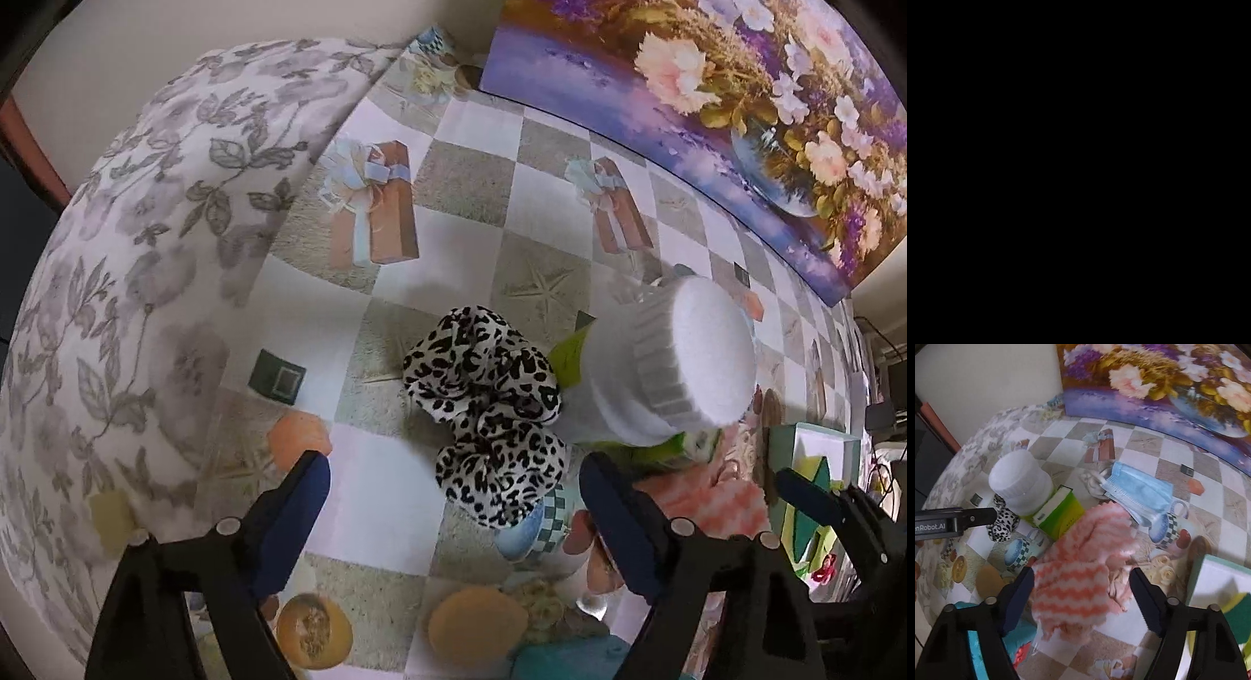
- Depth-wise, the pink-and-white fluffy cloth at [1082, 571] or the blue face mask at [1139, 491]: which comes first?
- The pink-and-white fluffy cloth, by the look of it.
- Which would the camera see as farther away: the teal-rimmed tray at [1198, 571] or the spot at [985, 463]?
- The farther one is the spot at [985, 463].
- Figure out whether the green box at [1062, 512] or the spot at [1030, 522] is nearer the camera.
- The green box at [1062, 512] sits closer.
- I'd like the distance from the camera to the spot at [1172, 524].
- Looks like 18.5 centimetres.
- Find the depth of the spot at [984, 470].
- Its depth is about 27.2 centimetres.
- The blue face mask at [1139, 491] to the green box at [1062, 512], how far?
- Approximately 10.0 centimetres.
